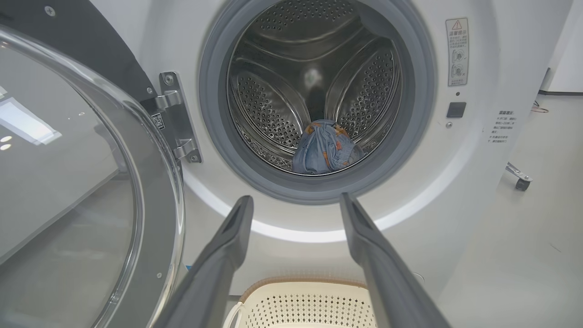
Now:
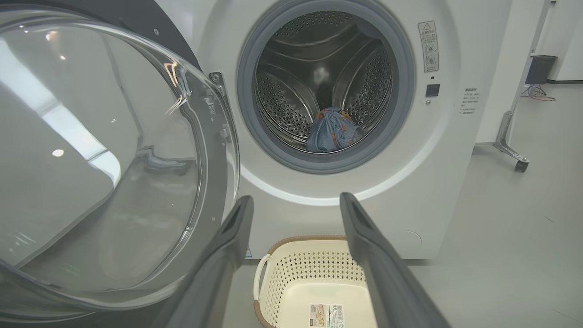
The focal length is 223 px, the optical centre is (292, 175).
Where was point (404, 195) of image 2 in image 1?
[409, 234]
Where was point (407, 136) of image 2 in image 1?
[418, 165]
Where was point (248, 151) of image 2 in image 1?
[216, 173]
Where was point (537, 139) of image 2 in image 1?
[535, 153]
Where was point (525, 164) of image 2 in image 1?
[527, 182]
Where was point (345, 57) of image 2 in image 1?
[342, 59]
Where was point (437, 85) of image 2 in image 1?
[462, 104]
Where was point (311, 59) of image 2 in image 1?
[302, 59]
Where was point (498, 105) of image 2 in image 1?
hidden
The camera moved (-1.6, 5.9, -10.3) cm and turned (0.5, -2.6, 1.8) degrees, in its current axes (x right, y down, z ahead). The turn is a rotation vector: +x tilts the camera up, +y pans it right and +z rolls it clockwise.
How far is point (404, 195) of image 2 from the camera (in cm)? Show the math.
In image 1: (409, 234)
Lens distortion: small
Corrected for the turn = (409, 234) rotated by (-0.5, 2.6, -1.8) degrees = (424, 234)
Shift in y = 234 - 195 = 39 px
Pixels from centre = 234 - 175 = 59 px
Depth = (focal length × move down - pixels from centre × move ahead) / shift = (223 × 5.9 - 59 × (-10.3)) / 39 = (1315.7 - (-607.7)) / 39 = 1923.4 / 39 = 49.3 cm
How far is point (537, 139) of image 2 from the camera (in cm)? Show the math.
In image 1: (535, 153)
Lens distortion: too large to triangulate
Depth by eye ≈ 121.9 cm
